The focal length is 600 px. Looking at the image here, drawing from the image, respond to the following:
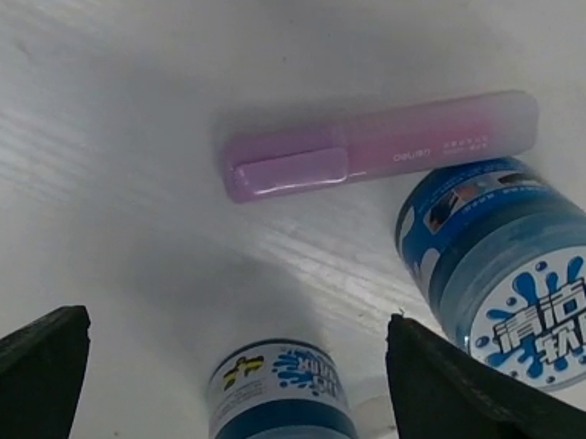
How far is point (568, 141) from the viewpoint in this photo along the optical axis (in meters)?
0.25

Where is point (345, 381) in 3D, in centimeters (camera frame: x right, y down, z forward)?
(2.6, 8.0, 29.4)

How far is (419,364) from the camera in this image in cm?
11.7

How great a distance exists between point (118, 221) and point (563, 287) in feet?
0.53

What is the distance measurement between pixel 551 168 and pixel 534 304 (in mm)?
81

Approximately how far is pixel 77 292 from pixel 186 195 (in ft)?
0.21

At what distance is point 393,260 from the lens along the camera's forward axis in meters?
0.26

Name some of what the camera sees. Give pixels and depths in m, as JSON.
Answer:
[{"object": "lilac marker", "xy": [378, 148], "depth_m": 0.225}]

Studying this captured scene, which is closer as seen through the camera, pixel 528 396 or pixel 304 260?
pixel 528 396

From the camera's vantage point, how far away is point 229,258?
25.0cm

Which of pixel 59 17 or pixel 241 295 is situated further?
pixel 241 295

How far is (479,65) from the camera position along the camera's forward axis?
0.754ft

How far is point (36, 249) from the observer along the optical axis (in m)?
0.23

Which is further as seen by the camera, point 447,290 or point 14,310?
point 14,310

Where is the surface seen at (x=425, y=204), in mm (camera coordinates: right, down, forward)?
(51, -5, 238)

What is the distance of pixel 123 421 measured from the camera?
0.28 meters

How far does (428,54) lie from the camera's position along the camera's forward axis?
225 millimetres

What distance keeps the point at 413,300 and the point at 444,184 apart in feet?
0.21
